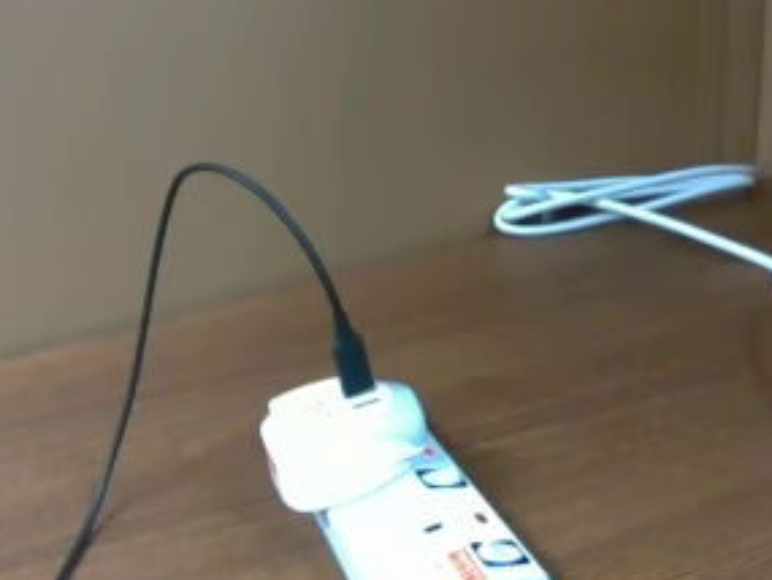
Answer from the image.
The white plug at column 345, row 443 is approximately 7 centimetres in width.
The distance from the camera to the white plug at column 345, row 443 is 37 centimetres.
